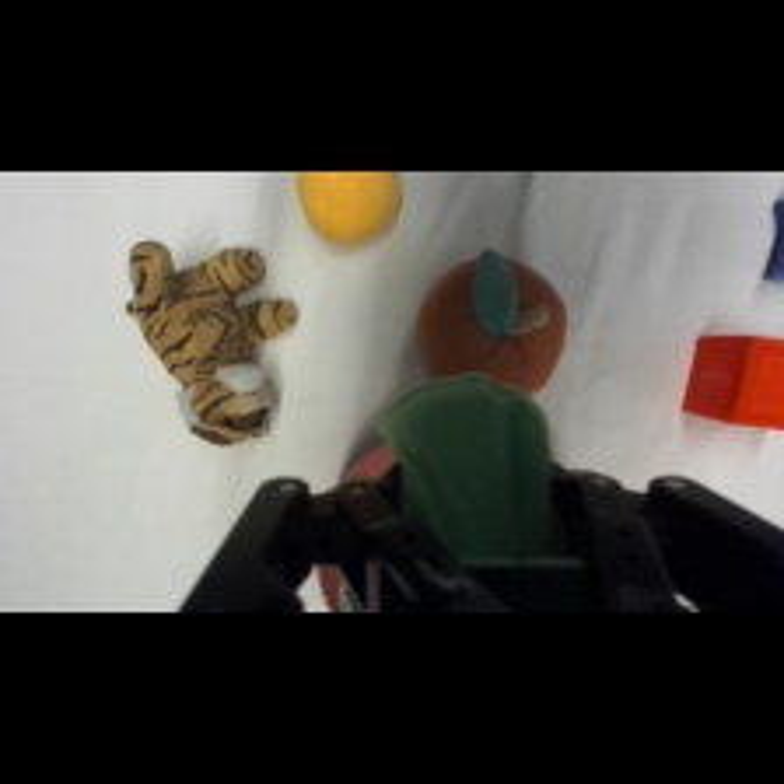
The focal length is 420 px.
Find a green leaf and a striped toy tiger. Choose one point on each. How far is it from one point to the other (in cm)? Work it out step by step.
Green leaf: pixel (495, 327), depth ≈ 24.3 cm
Striped toy tiger: pixel (208, 337), depth ≈ 25.5 cm
Offset across the image ≈ 17.0 cm
Depth offset = 25.5 − 24.3 = 1.2 cm
Distance = √(offset across the image² + depth offset²) = √(17.0² + 1.2²) = 17.0 cm
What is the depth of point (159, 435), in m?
0.338
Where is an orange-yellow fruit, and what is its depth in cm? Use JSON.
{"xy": [348, 201], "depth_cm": 25.4}
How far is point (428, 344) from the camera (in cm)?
26.9
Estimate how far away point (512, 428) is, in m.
0.137
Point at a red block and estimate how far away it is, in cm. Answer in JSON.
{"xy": [736, 379], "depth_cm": 27.1}
